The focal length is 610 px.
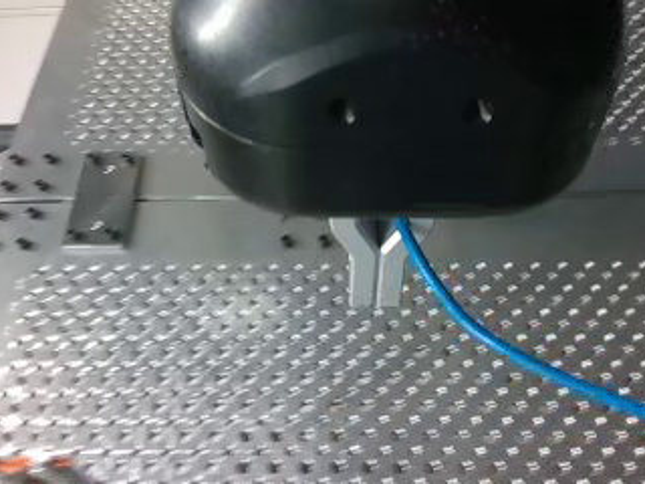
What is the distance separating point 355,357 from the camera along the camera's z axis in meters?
0.428

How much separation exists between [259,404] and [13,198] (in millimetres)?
287

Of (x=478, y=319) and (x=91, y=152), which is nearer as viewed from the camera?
(x=478, y=319)

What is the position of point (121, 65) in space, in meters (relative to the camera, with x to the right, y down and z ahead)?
(-0.197, -0.174, 0.614)

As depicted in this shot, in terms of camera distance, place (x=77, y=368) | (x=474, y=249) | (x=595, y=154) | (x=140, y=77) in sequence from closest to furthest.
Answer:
(x=77, y=368) → (x=474, y=249) → (x=595, y=154) → (x=140, y=77)

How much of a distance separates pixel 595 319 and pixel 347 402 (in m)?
0.187

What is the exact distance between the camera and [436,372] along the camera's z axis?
0.418m

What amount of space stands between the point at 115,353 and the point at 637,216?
0.411 m

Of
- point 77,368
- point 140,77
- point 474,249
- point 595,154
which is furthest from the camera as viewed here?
point 140,77

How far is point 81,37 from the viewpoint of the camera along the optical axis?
643 millimetres

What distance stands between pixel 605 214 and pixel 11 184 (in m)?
0.493

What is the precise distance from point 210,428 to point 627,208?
360 mm

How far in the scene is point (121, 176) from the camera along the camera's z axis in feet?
1.738

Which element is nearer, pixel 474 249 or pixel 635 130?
pixel 474 249

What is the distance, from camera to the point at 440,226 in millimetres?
487

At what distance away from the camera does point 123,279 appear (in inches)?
18.74

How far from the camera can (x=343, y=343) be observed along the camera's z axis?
43.4 cm

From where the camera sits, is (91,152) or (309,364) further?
(91,152)

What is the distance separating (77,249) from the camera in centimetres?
49.2

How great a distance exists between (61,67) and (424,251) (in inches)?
16.04

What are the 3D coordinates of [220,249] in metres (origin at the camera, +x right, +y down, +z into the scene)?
(-0.081, 0.006, 0.486)

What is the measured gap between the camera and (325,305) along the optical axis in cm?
45.3

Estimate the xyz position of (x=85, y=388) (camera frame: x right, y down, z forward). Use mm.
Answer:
(-165, 102, 427)
